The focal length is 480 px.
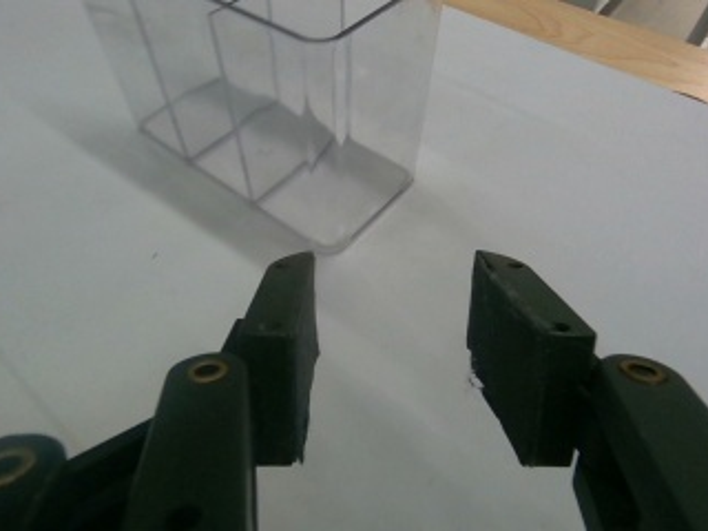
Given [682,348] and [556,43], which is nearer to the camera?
[682,348]

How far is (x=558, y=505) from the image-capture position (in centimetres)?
13.4

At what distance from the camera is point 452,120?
234 millimetres

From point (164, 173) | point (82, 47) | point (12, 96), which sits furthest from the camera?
point (82, 47)

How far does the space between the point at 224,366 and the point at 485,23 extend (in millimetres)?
290

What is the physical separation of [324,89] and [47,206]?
0.143 m

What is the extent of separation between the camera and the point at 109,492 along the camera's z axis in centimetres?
6.2

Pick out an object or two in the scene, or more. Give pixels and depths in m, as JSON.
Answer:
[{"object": "container", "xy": [293, 109], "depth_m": 0.139}]

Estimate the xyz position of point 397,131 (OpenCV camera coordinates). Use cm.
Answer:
(1.5, -4.7, 16.9)

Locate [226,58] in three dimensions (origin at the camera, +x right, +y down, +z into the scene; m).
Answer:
(-0.038, -0.062, 0.143)

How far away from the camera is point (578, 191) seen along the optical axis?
0.678 feet

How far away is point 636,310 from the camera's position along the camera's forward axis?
17.2 centimetres

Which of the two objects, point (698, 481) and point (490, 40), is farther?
point (490, 40)

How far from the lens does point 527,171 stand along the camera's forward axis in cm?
21.4

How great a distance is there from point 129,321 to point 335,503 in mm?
93

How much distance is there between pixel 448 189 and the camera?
0.207 meters

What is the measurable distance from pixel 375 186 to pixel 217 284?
0.224ft

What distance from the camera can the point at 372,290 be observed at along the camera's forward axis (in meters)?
0.176
